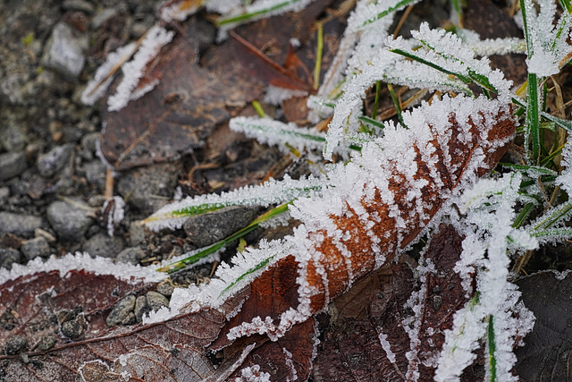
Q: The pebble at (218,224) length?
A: 1.9 cm
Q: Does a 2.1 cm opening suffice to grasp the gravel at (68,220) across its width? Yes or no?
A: yes
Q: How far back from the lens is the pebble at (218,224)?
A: 19.2 cm
